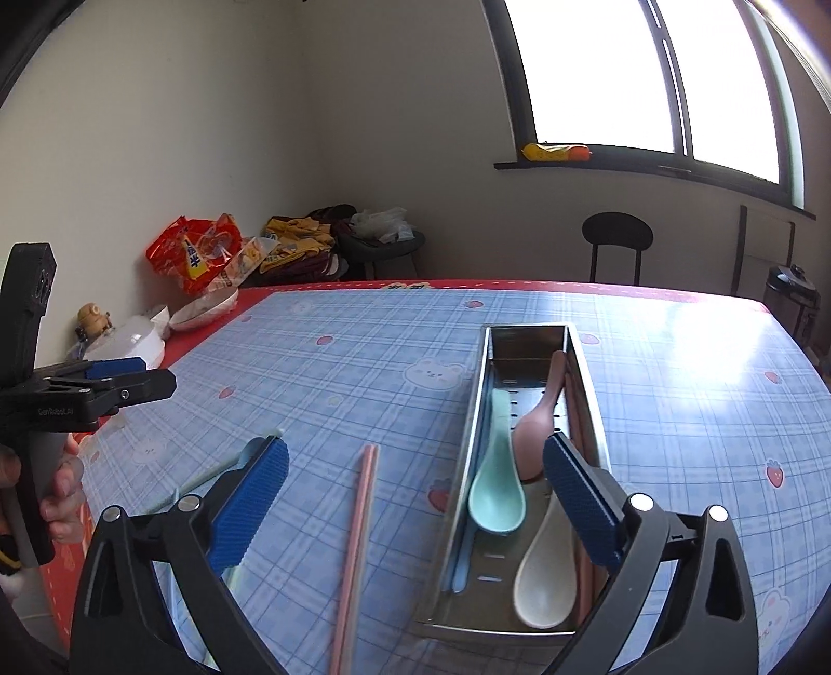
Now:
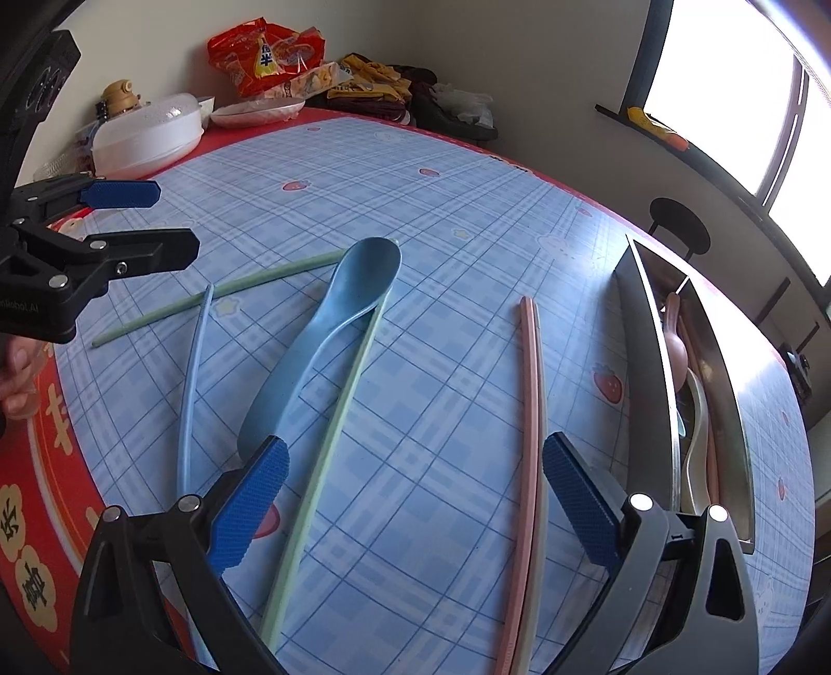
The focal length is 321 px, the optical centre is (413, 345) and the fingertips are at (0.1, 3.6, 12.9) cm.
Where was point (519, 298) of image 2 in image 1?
[368, 446]
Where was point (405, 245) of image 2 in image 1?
[289, 430]
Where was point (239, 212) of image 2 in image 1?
[192, 425]
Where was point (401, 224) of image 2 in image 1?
[291, 409]
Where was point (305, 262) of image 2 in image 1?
[228, 461]
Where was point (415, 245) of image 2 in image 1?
[297, 426]
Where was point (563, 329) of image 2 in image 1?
[405, 459]
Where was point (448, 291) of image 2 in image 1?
[313, 459]
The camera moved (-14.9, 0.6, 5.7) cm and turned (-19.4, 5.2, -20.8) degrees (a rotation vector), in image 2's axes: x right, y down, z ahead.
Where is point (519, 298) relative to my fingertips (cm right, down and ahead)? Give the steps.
Match in image 1: (368, 446)
Lens distortion: small
With the camera's turn undone = (368, 446) rotated by (19.4, -5.2, 20.8) degrees = (327, 310)
Parallax in x = 327 - 519 = -192 px
Pixels from centre = 327 - 413 = -86 px
Depth = (focal length · move right - pixels from centre · move ahead) / parallax = (321 · (-14.9) - (-86) · 5.7) / (-192) = (-4782.9 - (-490.2)) / (-192) = -4292.7 / (-192) = 22.4 cm
Right of the camera ≈ 7.7 cm
Down from the camera ≈ -3.4 cm
From the fingertips = (right, down, depth) - fingertips = (7.7, -3.4, 22.4) - (0.1, 3.6, 12.9) = (7.6, -7.0, 9.5) cm
Between the fingers? no
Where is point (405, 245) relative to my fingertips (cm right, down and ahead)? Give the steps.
Match in image 1: (289, 430)
Lens distortion: too large to triangulate
Depth ≈ 23.2 cm
Right of the camera ≈ -0.6 cm
Down from the camera ≈ -7.5 cm
From the fingertips = (right, down, depth) - fingertips = (-0.6, -7.5, 23.2) - (0.1, 3.6, 12.9) = (-0.7, -11.1, 10.3) cm
Between the fingers? no
